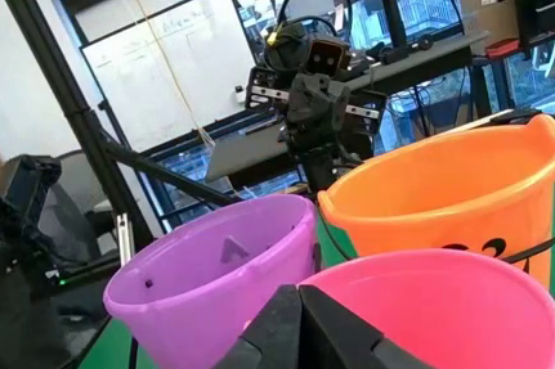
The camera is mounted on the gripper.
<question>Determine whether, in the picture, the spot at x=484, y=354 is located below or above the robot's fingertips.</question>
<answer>below</answer>
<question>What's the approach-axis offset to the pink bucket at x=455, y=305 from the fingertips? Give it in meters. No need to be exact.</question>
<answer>0.11 m</answer>
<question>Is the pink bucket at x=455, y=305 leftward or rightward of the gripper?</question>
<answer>right</answer>
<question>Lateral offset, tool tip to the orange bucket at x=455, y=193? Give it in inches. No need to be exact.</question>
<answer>right by 6 in</answer>
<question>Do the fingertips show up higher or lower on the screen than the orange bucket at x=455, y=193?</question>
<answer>lower</answer>
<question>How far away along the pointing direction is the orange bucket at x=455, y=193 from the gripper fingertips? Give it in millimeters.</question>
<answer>256 mm</answer>
